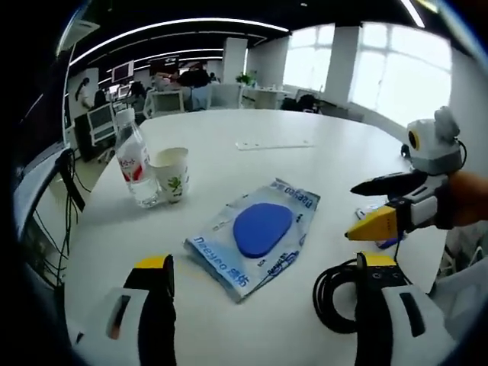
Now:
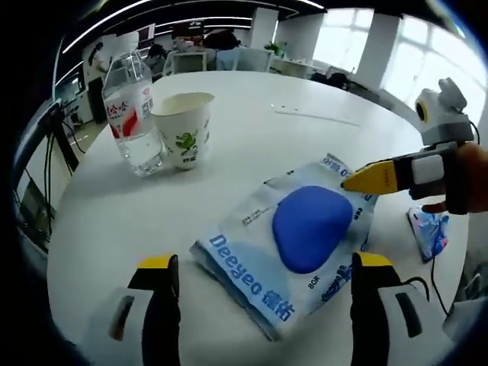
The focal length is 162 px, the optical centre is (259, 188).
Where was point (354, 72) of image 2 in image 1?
[322, 90]
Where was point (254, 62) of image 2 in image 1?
[226, 98]
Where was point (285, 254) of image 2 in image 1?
[241, 247]
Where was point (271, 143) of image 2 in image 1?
[234, 177]
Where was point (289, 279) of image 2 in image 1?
[244, 261]
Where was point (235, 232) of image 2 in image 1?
[209, 235]
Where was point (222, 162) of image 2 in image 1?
[199, 194]
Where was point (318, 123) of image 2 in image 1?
[275, 153]
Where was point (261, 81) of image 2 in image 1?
[230, 119]
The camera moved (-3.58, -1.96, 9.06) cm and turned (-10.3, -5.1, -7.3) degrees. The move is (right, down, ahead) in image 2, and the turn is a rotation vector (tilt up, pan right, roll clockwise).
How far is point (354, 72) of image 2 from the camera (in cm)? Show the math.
Match in image 1: (322, 90)
Lens distortion: too large to triangulate
Depth by eye ≈ 213.6 cm
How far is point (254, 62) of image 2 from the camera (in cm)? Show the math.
Match in image 1: (226, 98)
Lens distortion: too large to triangulate
Depth by eye ≈ 144.4 cm
